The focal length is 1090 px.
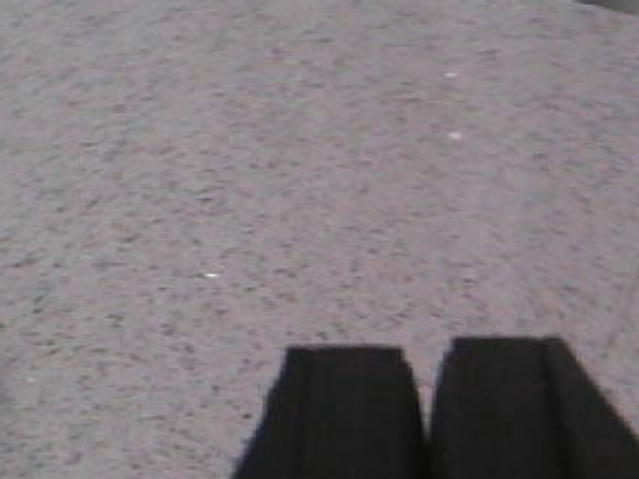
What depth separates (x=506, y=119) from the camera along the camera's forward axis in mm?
470

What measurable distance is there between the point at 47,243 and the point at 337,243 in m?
0.120

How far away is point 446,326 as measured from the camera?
1.362ft

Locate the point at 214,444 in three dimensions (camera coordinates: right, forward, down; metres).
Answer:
(-0.036, 0.401, 0.071)

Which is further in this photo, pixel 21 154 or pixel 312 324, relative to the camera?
pixel 21 154

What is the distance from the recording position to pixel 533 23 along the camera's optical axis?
50.1 centimetres

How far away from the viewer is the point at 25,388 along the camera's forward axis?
0.425 metres

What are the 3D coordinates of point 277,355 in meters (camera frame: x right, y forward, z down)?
(-0.015, 0.418, 0.043)

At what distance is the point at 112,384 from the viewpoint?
0.421 metres

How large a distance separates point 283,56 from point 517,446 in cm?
43.0

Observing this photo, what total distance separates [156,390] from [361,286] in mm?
85

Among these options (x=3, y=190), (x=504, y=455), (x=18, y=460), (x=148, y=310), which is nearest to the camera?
(x=504, y=455)

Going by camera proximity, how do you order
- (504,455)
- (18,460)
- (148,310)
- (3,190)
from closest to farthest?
(504,455) → (18,460) → (148,310) → (3,190)

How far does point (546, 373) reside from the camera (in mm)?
104

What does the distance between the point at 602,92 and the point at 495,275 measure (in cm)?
10.6

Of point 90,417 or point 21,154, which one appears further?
point 21,154

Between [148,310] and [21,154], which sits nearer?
[148,310]

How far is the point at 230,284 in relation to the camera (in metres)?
0.440

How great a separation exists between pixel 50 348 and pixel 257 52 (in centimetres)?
16.8

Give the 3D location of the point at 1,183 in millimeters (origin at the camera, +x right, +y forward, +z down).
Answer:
(-137, 488, -25)

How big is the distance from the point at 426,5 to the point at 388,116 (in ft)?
0.239

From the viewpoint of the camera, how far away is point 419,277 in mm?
430

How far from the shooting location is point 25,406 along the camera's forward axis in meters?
0.421
